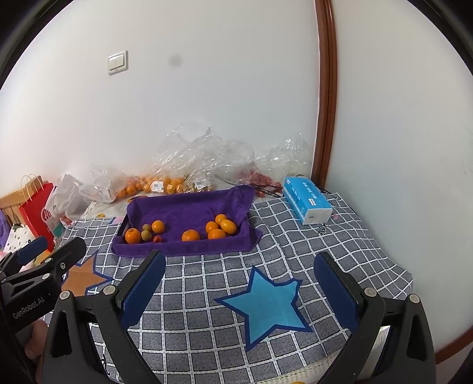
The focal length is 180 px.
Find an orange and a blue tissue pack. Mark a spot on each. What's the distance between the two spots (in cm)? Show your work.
Orange: at (229, 227), depth ≈ 42.3 cm
Blue tissue pack: at (307, 201), depth ≈ 44.8 cm
Gap across the image ≈ 20.9 cm
Depth gap = 44.8 - 42.3 = 2.5 cm
Total distance = √(gap across the image² + depth gap²) = √(20.9² + 2.5²) = 21.0 cm
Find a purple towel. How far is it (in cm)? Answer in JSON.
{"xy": [183, 212], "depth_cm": 51.5}
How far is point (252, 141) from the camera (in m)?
0.673
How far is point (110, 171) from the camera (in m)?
0.483
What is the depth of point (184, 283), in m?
0.322
